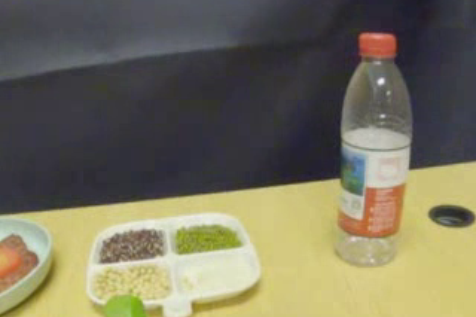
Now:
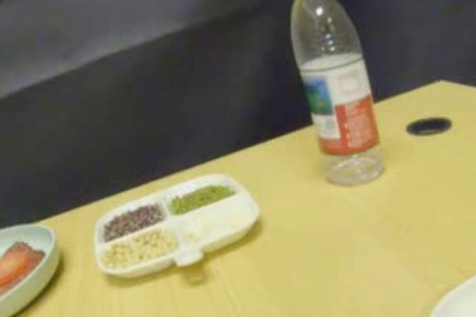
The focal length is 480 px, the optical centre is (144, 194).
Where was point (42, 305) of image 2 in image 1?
[23, 313]
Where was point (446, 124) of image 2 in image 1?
[469, 218]
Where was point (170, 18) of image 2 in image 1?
[225, 32]
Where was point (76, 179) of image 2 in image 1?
[87, 173]
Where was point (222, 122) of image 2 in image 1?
[248, 147]
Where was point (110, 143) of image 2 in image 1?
[130, 145]
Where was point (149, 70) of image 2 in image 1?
[189, 80]
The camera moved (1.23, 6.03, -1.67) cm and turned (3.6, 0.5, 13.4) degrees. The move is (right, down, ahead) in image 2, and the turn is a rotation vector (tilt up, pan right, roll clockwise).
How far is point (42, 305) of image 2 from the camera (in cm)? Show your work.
Same point in image 1: (23, 313)
Lens distortion: too large to triangulate
Estimated depth ≈ 41.7 cm
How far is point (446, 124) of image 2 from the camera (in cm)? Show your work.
Same point in image 1: (469, 218)
Lens distortion: too large to triangulate
Estimated depth ≈ 49.3 cm
